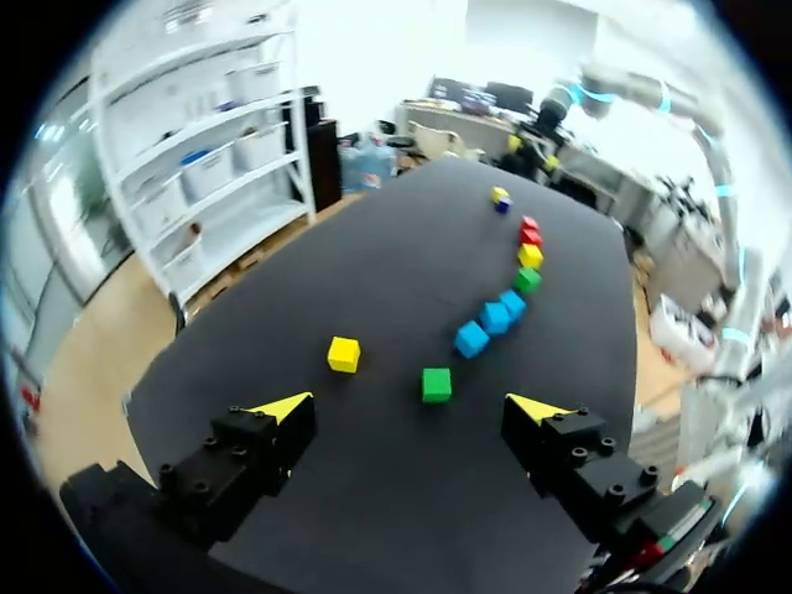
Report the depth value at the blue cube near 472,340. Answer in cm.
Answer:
31.3 centimetres.
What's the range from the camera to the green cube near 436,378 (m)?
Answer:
0.280 metres.
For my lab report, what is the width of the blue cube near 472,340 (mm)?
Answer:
39 millimetres.
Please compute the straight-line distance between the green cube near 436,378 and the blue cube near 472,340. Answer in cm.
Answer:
6.9 centimetres.
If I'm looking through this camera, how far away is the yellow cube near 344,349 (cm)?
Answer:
29.8 centimetres.
